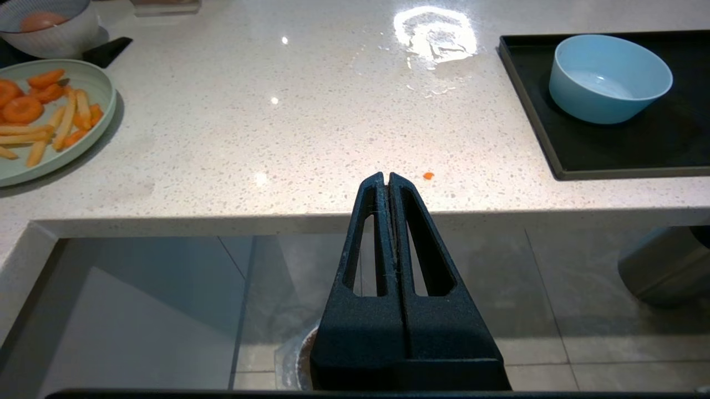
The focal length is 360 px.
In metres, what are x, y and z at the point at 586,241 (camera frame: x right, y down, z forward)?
(0.811, 0.127, 1.252)

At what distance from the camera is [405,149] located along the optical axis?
39.7 centimetres

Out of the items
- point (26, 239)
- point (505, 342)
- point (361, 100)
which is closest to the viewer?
point (26, 239)

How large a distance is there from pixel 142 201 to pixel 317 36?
33.3 cm

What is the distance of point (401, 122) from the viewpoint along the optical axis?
420 mm

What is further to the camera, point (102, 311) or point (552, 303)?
point (552, 303)

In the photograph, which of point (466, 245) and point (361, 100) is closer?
point (361, 100)

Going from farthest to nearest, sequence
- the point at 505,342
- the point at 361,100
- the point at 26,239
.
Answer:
the point at 505,342 → the point at 361,100 → the point at 26,239

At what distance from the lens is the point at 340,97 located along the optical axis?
1.460 feet

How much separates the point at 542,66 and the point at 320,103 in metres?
0.304

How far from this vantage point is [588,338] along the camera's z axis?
1.069m

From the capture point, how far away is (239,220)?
1.140ft

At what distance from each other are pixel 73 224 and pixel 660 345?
1.432m

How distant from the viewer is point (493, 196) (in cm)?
36.2

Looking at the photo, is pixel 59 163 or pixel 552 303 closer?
pixel 59 163

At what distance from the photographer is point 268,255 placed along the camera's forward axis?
3.974ft

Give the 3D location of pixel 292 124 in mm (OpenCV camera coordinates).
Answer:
(-70, -93, 417)

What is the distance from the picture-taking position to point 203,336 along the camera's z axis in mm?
759

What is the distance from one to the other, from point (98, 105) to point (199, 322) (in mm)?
482

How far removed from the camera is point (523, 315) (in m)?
1.107

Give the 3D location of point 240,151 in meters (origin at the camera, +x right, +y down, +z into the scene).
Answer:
(-0.122, -0.058, 0.392)

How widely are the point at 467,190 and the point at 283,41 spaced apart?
340 millimetres

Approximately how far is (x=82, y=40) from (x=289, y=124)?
0.303 meters
